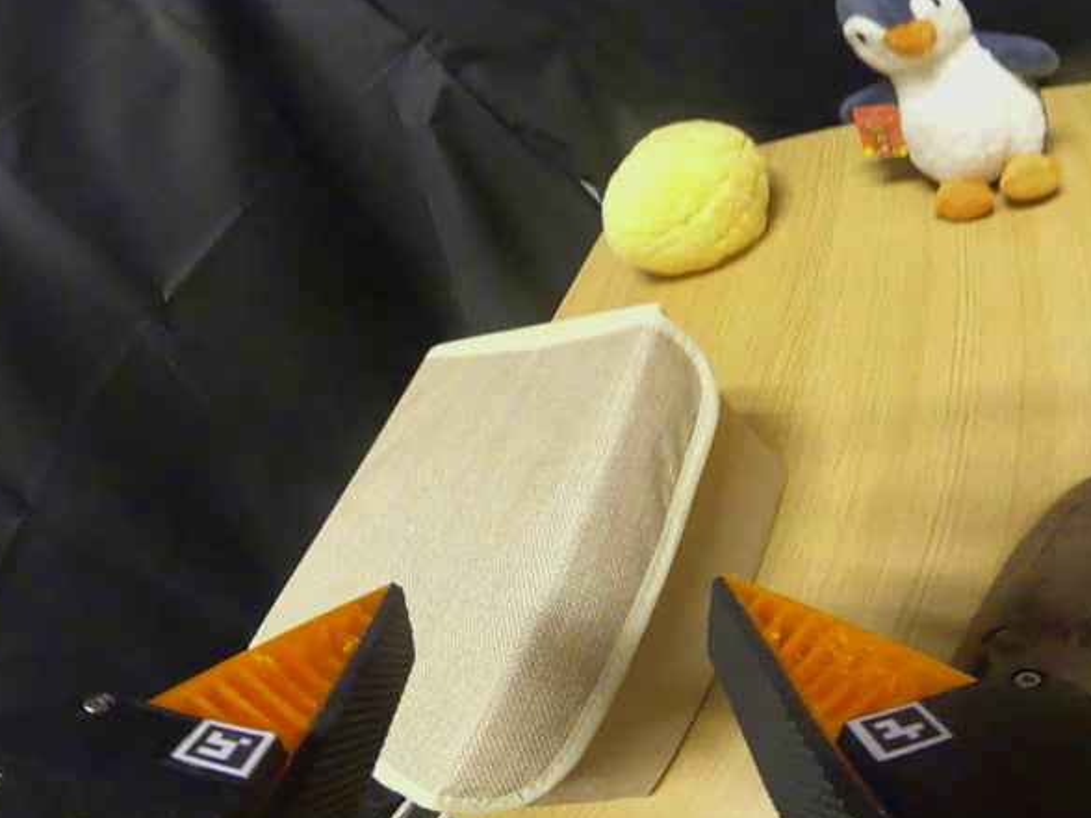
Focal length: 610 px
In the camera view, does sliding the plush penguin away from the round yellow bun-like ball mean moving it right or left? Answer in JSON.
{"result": "right"}
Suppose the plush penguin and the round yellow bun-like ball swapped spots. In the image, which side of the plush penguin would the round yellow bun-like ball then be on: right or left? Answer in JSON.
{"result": "right"}
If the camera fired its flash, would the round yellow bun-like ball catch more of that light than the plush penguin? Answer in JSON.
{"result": "no"}
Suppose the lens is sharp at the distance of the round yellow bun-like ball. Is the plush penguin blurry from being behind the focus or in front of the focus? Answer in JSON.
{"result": "in front of the focus"}
